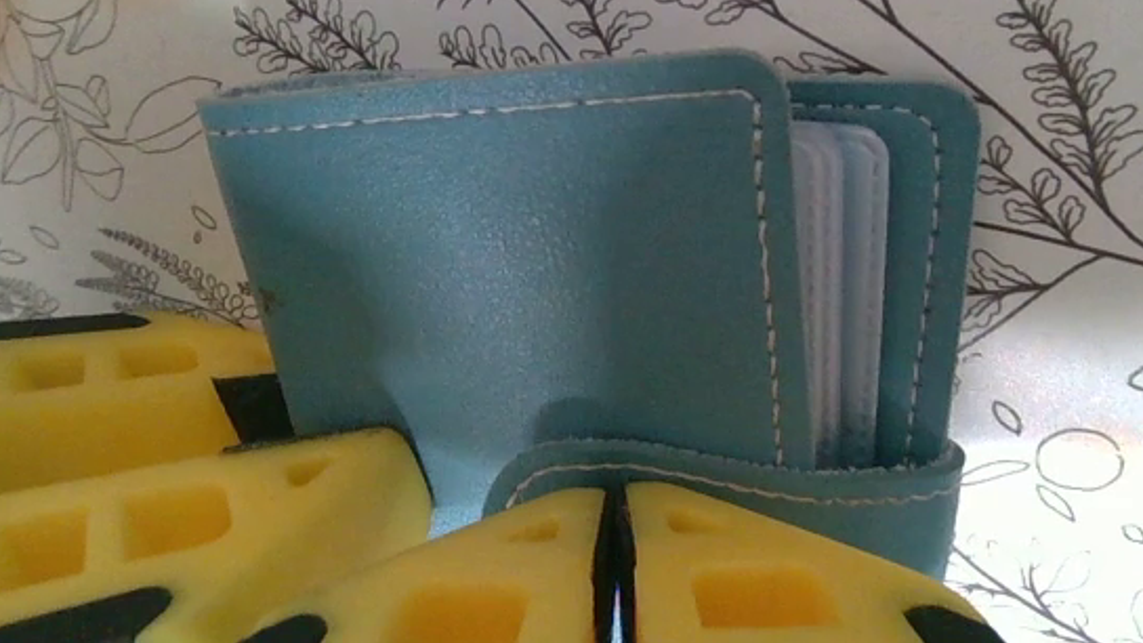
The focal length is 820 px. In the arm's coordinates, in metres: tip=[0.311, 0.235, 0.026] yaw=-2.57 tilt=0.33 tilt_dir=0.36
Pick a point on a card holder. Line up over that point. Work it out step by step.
Card holder: pixel (532, 270)
Where the gripper would land: (653, 421)
Error right in the image: about -0.009 m
Error up in the image: about 0.030 m
Image right, in the arm's axes = (cos(yaw), sin(yaw)) = (cos(-2.57), sin(-2.57)) = (-0.841, -0.541)
Image up, in the arm's axes = (-sin(yaw), cos(yaw)) = (0.541, -0.841)
Move = error right * image right + error up * image up = -0.009 * (-0.841, -0.541) + 0.030 * (0.541, -0.841) = (0.024, -0.020) m
Goal = tip + move = (0.311, 0.235) + (0.024, -0.020) = (0.335, 0.215) m
Length of the move = sqrt(0.024^2 + (-0.020)^2) = 0.031 m
Already lined up (within 0.02 m)? 0.031 >= 0.02, so no
